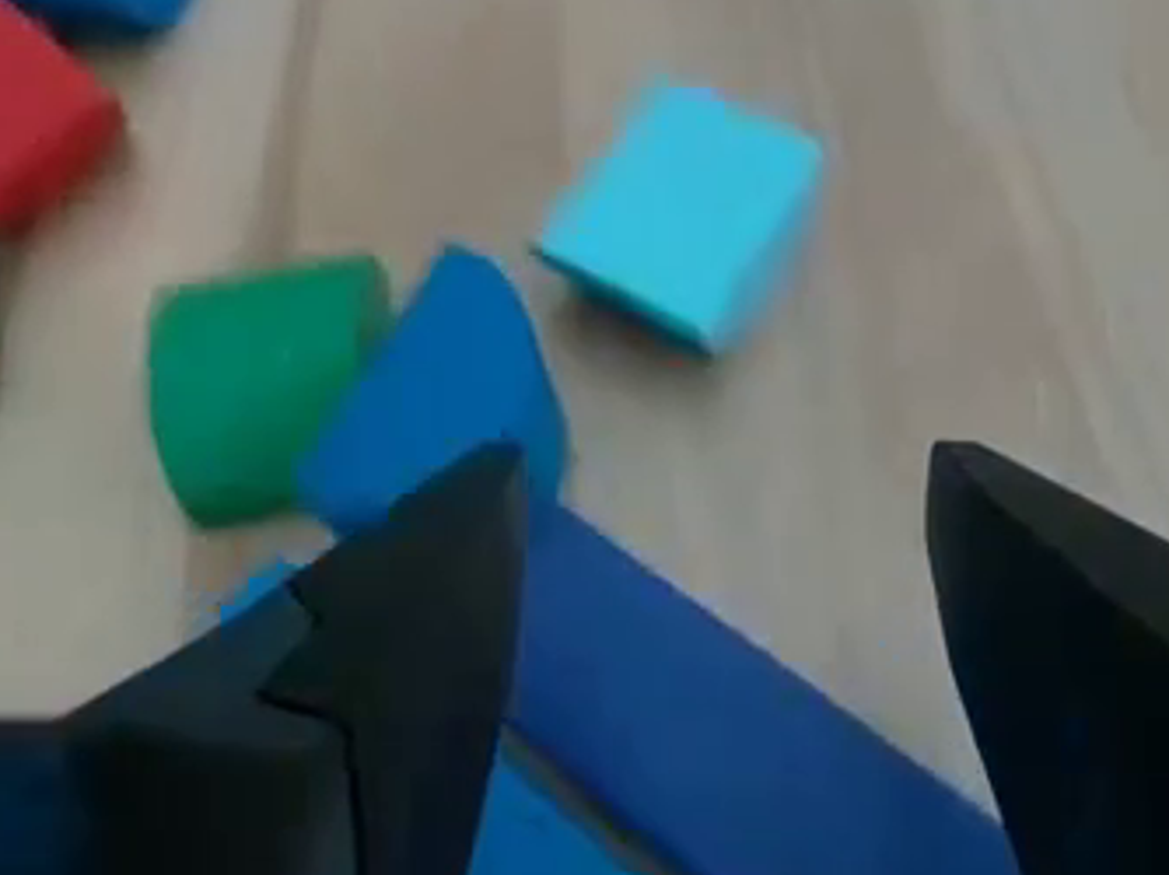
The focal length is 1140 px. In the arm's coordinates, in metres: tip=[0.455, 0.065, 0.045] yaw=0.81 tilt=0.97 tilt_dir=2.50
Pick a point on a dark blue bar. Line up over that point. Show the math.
Dark blue bar: pixel (698, 726)
Spot straight below the gripper: (762, 637)
Gap right in the picture ≈ -0.007 m
Gap up in the picture ≈ -0.014 m
Picture right, in the arm's axes = (cos(yaw), sin(yaw)) = (cos(0.81), sin(0.81)) = (0.689, 0.724)
Picture up, in the arm's axes = (-sin(yaw), cos(yaw)) = (-0.724, 0.689)
Move = gap right × picture right + gap up × picture up = -0.007 × (0.689, 0.724) + (-0.014) × (-0.724, 0.689) = (0.005, -0.015) m
Goal = tip + move = (0.455, 0.065) + (0.005, -0.015) = (0.460, 0.050) m
Length of the move = √(0.005² + (-0.015)²) = 0.016 m
Lined up before moving (within 0.02 m)? 0.016 < 0.02, so yes
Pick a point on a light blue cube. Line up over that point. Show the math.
Light blue cube: pixel (684, 211)
Spot straight below the gripper: (762, 637)
Gap right in the picture ≈ -0.006 m
Gap up in the picture ≈ 0.056 m
Picture right, in the arm's axes = (cos(yaw), sin(yaw)) = (cos(0.81), sin(0.81)) = (0.689, 0.724)
Picture up, in the arm's axes = (-sin(yaw), cos(yaw)) = (-0.724, 0.689)
Move = gap right × picture right + gap up × picture up = -0.006 × (0.689, 0.724) + 0.056 × (-0.724, 0.689) = (-0.045, 0.034) m
Goal = tip + move = (0.455, 0.065) + (-0.045, 0.034) = (0.410, 0.099) m
Length of the move = √((-0.045)² + 0.034²) = 0.056 m
Lined up before moving (within 0.02 m)? 0.056 ≥ 0.02, so no
